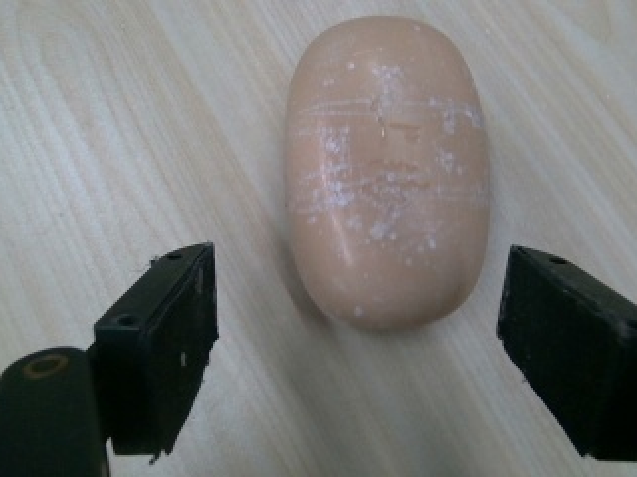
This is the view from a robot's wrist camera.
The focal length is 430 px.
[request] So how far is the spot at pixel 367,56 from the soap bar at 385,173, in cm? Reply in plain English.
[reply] The estimated distance from the soap bar at 385,173 to the spot at pixel 367,56 is 3.4 cm.
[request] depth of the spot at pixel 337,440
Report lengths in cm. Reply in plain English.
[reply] The estimated depth of the spot at pixel 337,440 from the camera is 13.5 cm.
